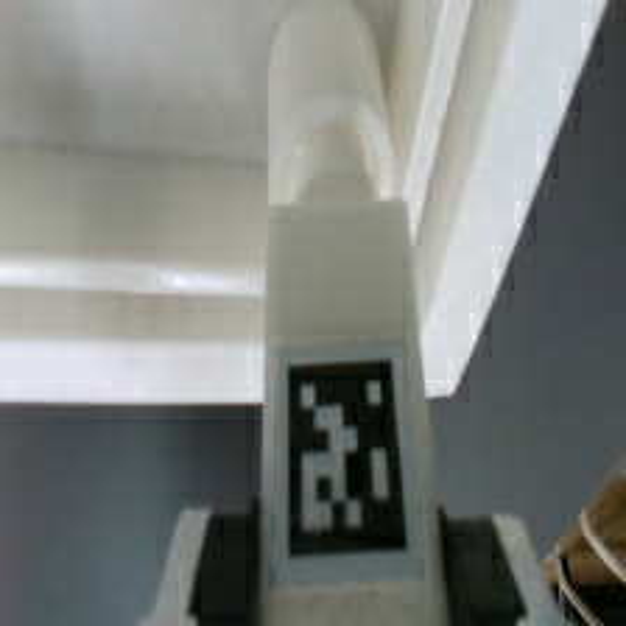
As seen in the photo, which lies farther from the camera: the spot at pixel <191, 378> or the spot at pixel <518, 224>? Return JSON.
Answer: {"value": "spot at pixel <191, 378>"}
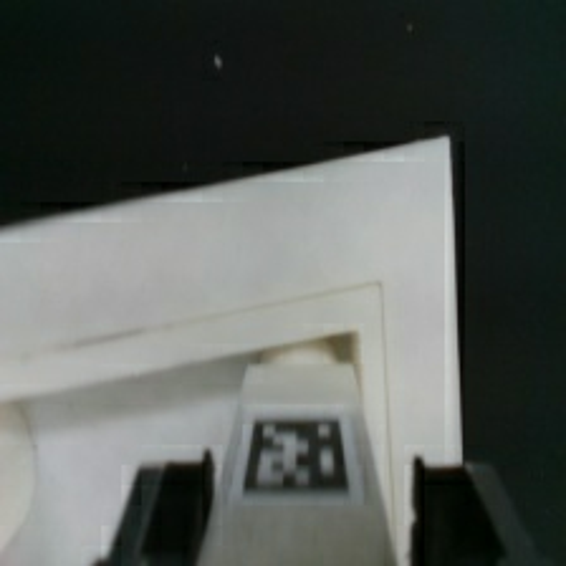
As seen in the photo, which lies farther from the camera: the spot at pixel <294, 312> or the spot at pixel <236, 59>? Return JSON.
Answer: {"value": "spot at pixel <236, 59>"}
